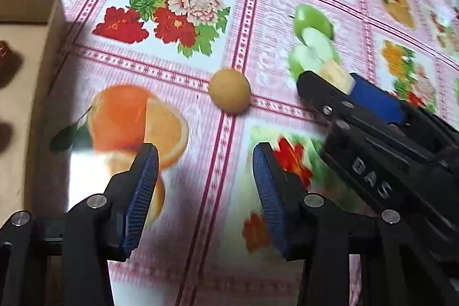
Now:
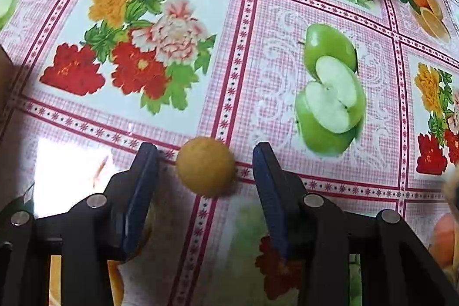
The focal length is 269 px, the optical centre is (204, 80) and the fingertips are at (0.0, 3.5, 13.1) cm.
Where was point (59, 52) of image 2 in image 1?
[108, 13]
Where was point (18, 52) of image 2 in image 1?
[69, 11]
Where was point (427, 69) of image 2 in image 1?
[392, 45]
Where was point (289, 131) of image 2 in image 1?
[284, 75]
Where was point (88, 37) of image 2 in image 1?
[132, 3]
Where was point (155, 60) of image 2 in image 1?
[187, 21]
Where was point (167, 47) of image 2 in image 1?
[195, 13]
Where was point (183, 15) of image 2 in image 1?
out of view
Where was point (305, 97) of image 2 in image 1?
[295, 53]
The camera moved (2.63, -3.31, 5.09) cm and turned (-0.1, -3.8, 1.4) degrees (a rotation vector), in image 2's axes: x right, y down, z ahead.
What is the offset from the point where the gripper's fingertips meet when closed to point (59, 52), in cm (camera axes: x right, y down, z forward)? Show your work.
Same point in image 1: (108, 13)
Lens distortion: too large to triangulate
Estimated depth ≈ 14.4 cm
Right of the camera ≈ -8.7 cm
Down from the camera ≈ -1.7 cm
Offset = (right, down, depth) − fingertips = (-8.7, -1.7, 14.4) − (0.0, 3.5, 13.1) = (-8.7, -5.2, 1.3) cm
Between the fingers? no
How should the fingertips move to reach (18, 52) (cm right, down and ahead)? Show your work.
Same point in image 1: (69, 11)
Lens distortion: too large to triangulate
Estimated depth ≈ 14.2 cm
Right of the camera ≈ -12.0 cm
Down from the camera ≈ -1.8 cm
Offset = (right, down, depth) − fingertips = (-12.0, -1.8, 14.2) − (0.0, 3.5, 13.1) = (-12.0, -5.3, 1.1) cm
Between the fingers? no
